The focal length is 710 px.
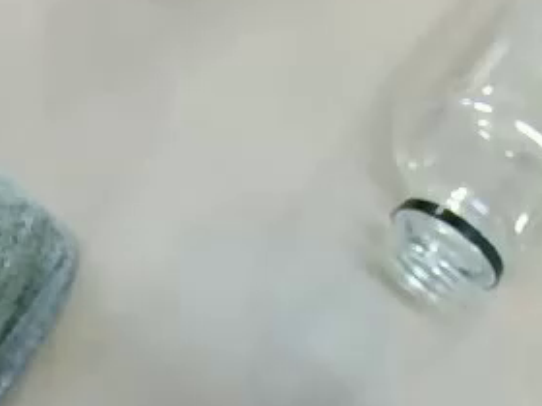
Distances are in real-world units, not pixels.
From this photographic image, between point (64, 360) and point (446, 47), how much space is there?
0.477 feet

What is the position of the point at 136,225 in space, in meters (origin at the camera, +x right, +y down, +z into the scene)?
(-0.038, 0.006, 0.197)

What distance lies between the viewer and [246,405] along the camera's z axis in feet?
0.605

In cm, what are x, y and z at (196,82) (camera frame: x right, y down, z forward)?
(-2.2, -3.6, 20.8)

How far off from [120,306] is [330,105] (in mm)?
83

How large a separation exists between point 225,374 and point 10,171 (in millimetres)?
87

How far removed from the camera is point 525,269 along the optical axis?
192 millimetres

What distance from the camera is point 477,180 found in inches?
7.76

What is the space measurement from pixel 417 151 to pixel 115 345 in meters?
0.101

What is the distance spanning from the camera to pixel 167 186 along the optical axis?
0.200m

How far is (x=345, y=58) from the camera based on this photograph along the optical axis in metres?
0.209

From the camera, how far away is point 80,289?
0.192 m

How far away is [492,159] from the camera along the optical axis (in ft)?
0.652

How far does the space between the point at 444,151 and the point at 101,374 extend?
115 millimetres

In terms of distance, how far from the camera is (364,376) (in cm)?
18.6

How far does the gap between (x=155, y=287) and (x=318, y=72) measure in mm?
79

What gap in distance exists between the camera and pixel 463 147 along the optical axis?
20.0 centimetres

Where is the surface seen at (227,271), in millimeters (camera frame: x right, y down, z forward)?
(-12, 19, 194)
